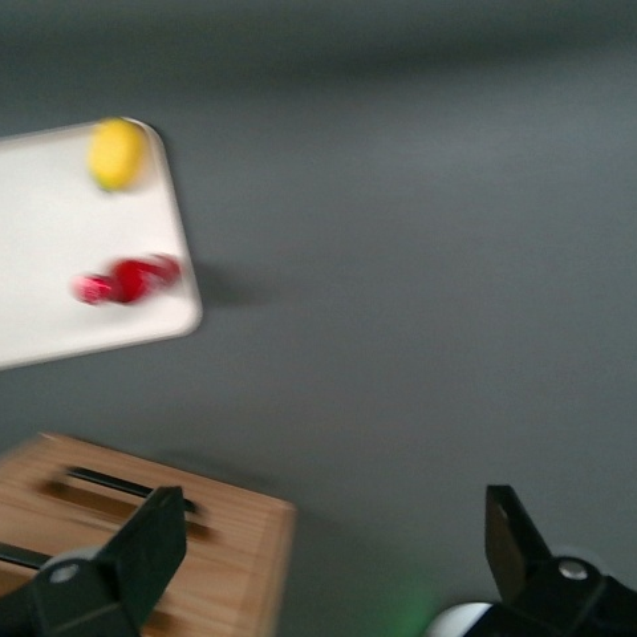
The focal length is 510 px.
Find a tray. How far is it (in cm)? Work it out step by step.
Position in the image: (24, 222)
Opposite edges: (28, 134), (69, 356)
Span in pixels = sqrt((69 - 28)**2 + (356 - 134)**2) = 226 px
Actual span ~ 27.0 cm
Depth = focal length * actual span / span in pixels = 510 * 27.0 / 226 = 60.9 cm
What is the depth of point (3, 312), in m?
0.628
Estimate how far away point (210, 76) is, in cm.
59.5
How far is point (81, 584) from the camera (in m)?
0.096
